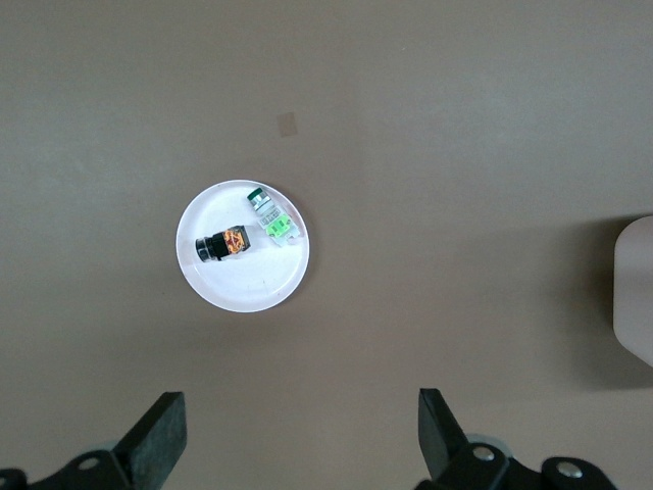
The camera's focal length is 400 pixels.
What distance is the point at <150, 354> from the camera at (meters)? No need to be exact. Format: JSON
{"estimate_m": 0.59}

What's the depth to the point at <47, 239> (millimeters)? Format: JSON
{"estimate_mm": 569}

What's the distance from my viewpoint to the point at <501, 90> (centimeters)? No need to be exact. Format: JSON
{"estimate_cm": 52}

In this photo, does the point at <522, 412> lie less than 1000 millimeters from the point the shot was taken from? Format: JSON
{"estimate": true}

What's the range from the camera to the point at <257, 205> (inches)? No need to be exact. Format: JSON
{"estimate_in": 21}

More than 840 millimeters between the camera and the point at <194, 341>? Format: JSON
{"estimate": false}

